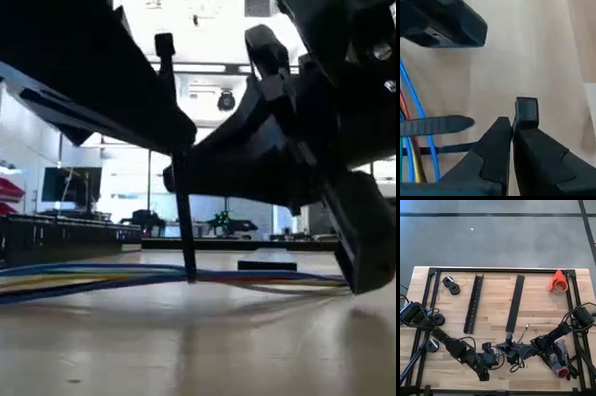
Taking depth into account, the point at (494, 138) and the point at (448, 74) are 11.2 cm apart.
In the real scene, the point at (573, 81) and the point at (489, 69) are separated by 6.4 cm, point to point.
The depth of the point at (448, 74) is 18.6 cm.
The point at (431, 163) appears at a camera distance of 15.9 cm.
